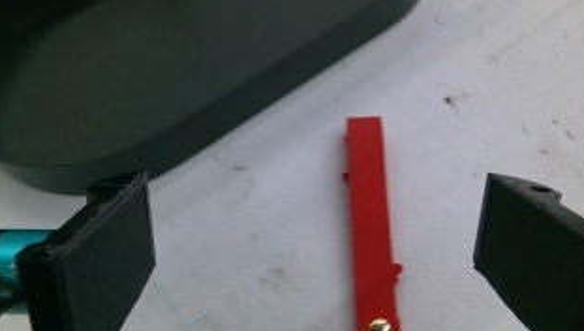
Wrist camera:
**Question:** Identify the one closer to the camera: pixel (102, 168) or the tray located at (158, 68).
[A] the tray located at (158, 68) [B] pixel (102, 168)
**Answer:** B

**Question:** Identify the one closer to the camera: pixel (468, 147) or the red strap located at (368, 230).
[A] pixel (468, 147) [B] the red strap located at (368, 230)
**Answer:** B

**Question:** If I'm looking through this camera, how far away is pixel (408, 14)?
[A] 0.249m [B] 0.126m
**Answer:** A

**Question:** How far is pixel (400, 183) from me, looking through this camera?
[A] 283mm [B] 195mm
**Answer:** B

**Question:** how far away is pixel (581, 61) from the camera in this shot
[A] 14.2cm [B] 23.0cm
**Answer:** B

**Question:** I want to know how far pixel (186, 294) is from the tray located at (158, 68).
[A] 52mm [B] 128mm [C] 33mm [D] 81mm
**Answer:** B

